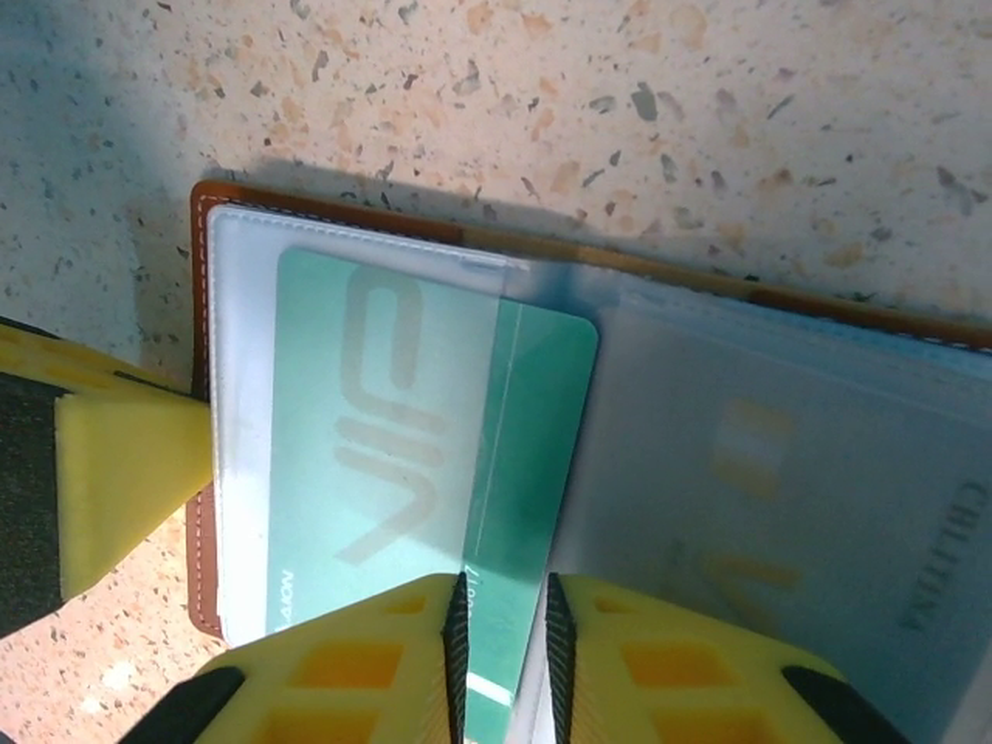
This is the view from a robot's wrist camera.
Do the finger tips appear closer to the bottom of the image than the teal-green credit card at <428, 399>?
yes
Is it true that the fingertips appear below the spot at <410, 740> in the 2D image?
no
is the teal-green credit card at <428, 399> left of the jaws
yes
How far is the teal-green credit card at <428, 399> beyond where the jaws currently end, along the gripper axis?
approximately 2.1 centimetres
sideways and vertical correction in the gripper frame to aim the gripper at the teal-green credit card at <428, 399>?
1.3 centimetres left and 2.5 centimetres up
